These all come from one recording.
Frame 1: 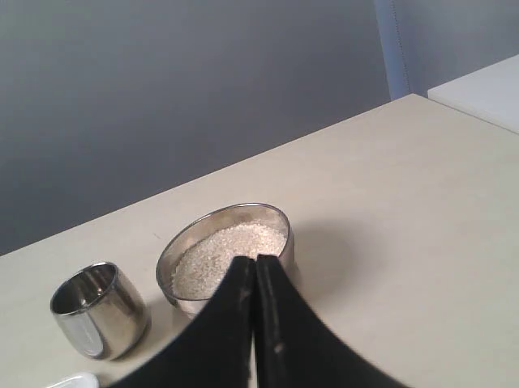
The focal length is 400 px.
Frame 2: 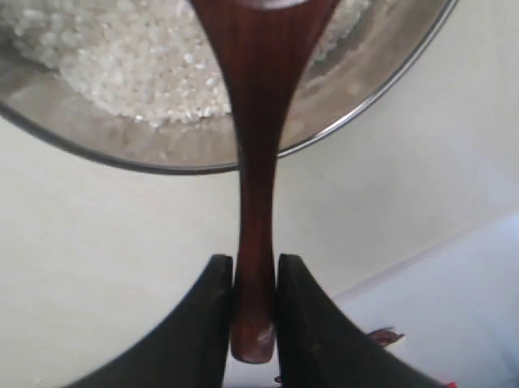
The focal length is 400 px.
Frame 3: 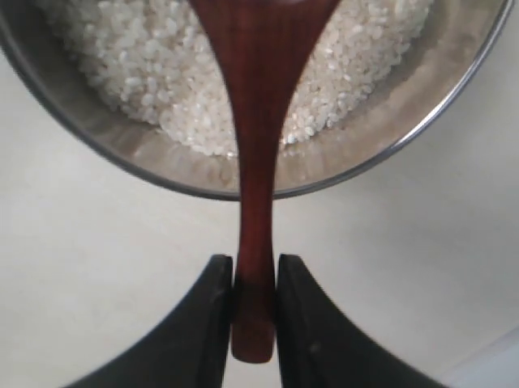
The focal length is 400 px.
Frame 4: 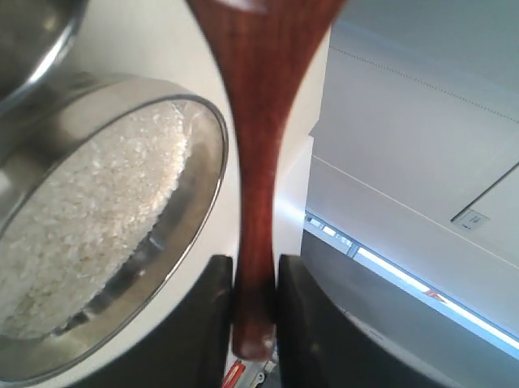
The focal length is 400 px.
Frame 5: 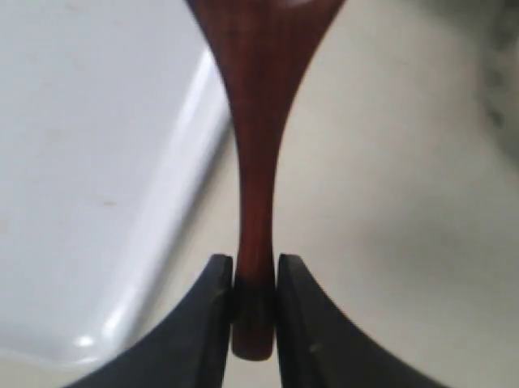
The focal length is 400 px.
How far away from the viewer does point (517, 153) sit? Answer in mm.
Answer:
Somewhere near 230mm.
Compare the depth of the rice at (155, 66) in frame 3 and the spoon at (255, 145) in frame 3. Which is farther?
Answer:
Looks like the rice.
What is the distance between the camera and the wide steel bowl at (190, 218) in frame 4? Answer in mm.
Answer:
234mm, roughly.
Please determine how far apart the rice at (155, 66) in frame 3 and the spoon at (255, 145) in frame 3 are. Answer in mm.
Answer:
Around 59mm.
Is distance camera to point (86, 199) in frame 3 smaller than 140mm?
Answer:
no
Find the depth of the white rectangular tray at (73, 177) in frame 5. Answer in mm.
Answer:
Maybe 192mm.
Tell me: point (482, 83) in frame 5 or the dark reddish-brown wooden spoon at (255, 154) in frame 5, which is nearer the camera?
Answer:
The dark reddish-brown wooden spoon at (255, 154) in frame 5 is in front.
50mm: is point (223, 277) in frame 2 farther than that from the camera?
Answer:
yes
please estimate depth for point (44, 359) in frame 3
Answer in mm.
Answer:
Point (44, 359) in frame 3 sits about 267mm away.
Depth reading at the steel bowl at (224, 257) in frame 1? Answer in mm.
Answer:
Roughly 415mm.
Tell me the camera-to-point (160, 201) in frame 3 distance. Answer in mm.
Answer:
Around 212mm.
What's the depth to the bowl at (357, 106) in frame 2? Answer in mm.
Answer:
Around 137mm.
